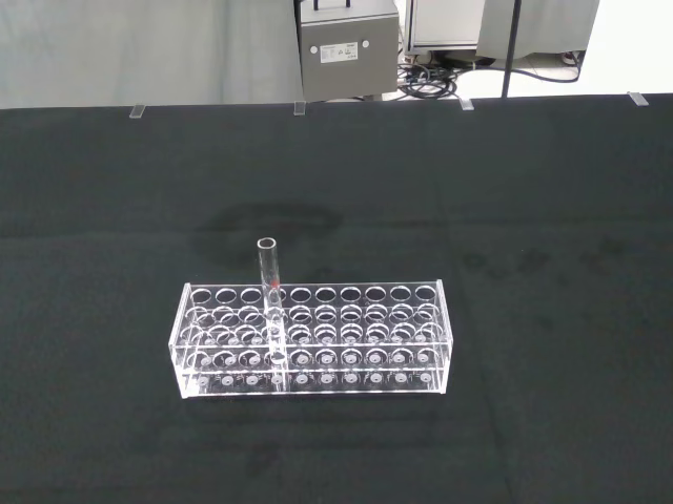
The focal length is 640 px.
Input: What's the camera depth reading for the spot at [195, 398] (centimetres)?
Output: 60.8 centimetres.
Input: Is the distance from the camera to the spot at [628, 125] greater than the distance to the test tube @ [269, 303]?
Output: Yes.
Input: Checking: how far is the spot at [238, 162] from my camera right now (centimetres)?
Output: 92.4 centimetres.
Input: What's the camera's distance to the spot at [471, 239] (centimetres)?
Output: 78.6 centimetres.
Input: dist the test tube @ [269, 303] to the spot at [471, 239] (centimetres)?
Output: 31.4 centimetres.
Input: I want to know how far the spot at [495, 455] is from the camera. (Unit: centimetres)
Output: 56.1 centimetres.
Input: What margin of depth does the spot at [289, 83] have over the spot at [171, 349] (centimetres)?
Output: 131.2 centimetres.
Input: How far is the spot at [238, 162] away from the spot at [289, 83] (centimetres)?
Output: 102.1 centimetres.
